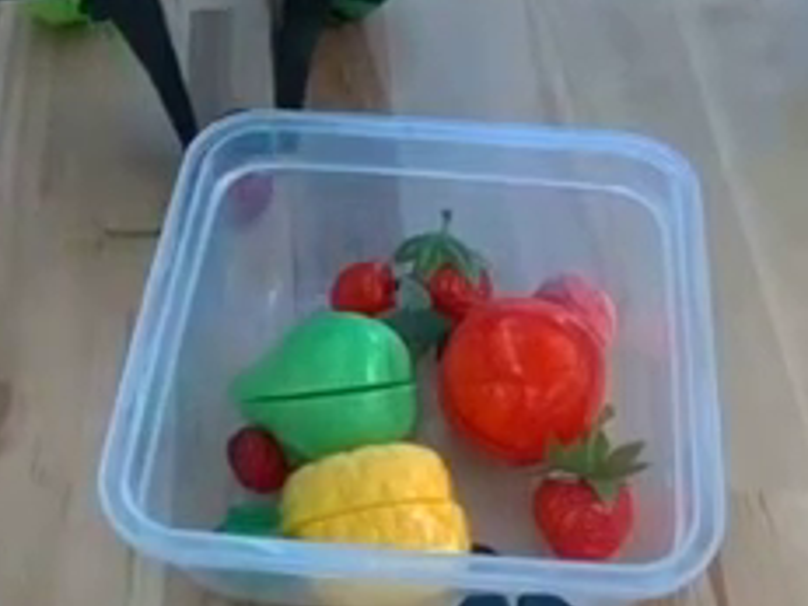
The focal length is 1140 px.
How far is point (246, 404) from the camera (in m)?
0.356
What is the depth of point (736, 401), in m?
0.403
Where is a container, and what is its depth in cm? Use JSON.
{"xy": [306, 183], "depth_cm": 39.6}
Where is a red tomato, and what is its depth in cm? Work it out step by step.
Pixel: (522, 355)
Opposite edges: (438, 381), (603, 381)
Size in pixels = 603 - 438 = 165 px
Real size ~ 5.3 cm
Distance = focal length * real size / size in pixels = 1140 * 5.3 / 165 = 36.6 cm
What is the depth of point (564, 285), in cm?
40.8
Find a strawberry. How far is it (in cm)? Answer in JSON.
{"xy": [585, 502], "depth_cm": 35.7}
